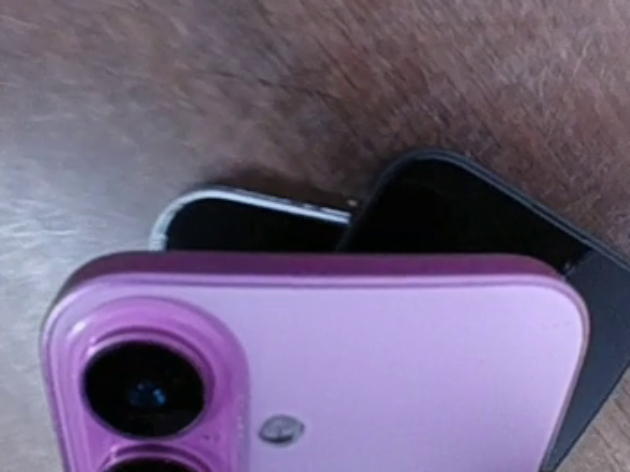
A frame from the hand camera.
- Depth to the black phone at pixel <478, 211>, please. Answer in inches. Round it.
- Roughly 4 inches.
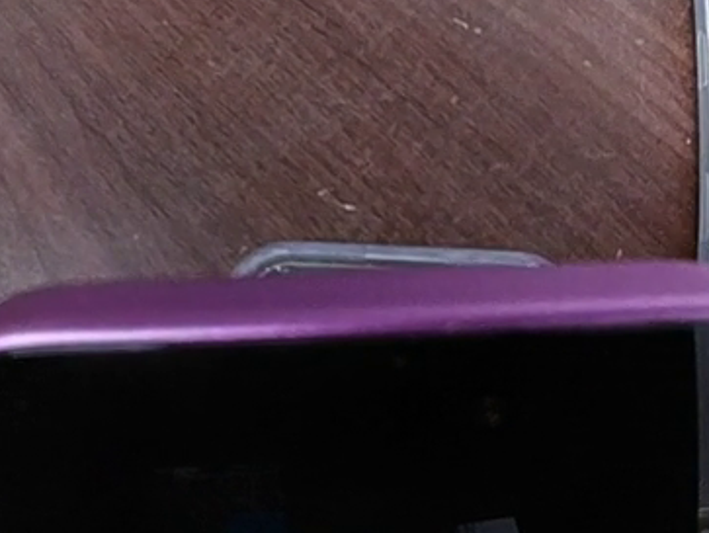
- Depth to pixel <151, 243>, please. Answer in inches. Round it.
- Roughly 6 inches.
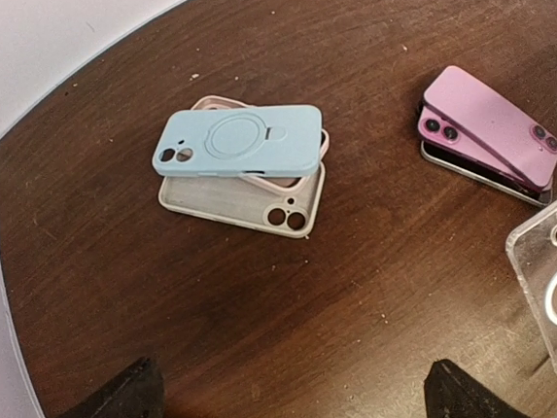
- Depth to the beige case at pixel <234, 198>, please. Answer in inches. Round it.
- Roughly 12 inches.
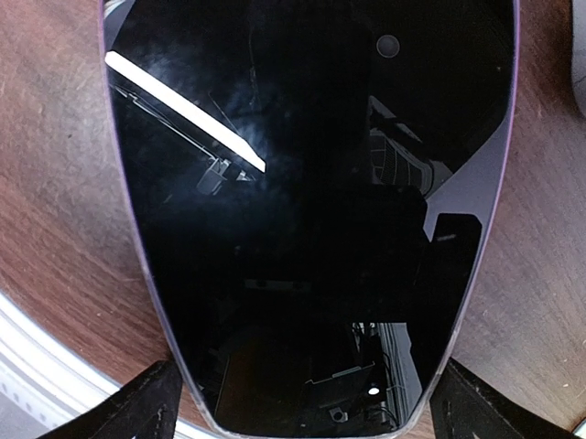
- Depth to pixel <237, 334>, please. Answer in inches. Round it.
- Roughly 3 inches.
